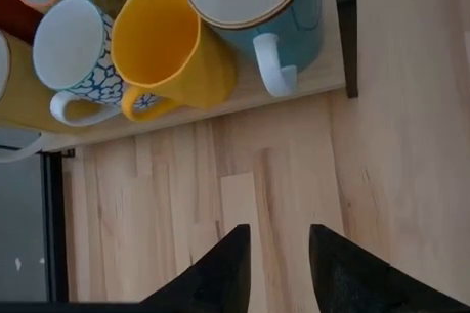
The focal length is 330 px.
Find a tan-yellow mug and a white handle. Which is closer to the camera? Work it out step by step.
Tan-yellow mug: at (197, 64), depth: about 26.7 cm
White handle: at (279, 78), depth: about 23.9 cm
Compare the depths: 23.9 < 26.7
Closer to the camera: white handle
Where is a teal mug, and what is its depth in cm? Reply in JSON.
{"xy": [271, 28], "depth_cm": 22.4}
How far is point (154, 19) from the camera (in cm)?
29.3
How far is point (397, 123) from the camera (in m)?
0.338
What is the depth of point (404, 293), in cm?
6.3
